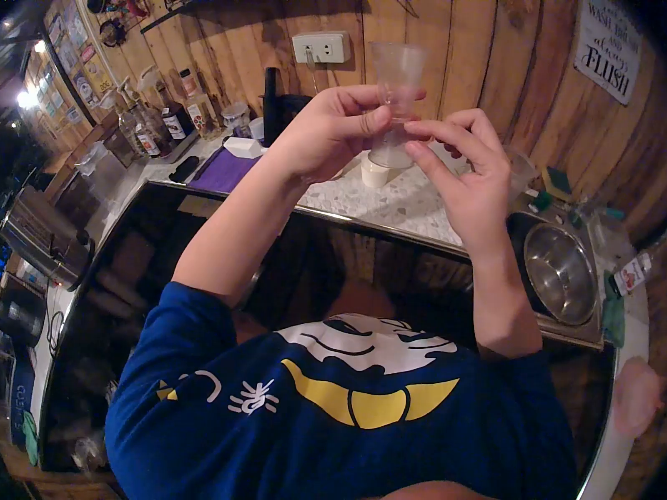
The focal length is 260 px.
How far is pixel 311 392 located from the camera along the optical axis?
184 mm

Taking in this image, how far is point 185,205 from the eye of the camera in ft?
3.098

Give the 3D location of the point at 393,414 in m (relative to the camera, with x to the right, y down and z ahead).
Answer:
(0.051, 0.134, 0.176)

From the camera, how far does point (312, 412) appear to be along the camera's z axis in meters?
0.165

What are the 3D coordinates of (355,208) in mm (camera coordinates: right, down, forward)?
(49, -91, 562)

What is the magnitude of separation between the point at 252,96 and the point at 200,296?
65.1 centimetres

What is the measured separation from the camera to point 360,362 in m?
0.234

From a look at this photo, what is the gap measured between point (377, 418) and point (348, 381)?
0.146 feet

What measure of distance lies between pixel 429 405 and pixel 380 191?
0.484 metres

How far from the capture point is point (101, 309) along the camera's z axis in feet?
2.493

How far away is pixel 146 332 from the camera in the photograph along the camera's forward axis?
0.188 meters

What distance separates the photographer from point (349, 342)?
25.1 centimetres

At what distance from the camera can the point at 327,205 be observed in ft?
1.874

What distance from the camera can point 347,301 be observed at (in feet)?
5.620

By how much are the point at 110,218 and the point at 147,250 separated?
29.7cm

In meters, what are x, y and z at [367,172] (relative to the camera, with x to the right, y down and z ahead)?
(0.080, -0.180, 0.570)

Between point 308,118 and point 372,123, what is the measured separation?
52 millimetres

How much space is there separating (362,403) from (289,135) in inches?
9.23
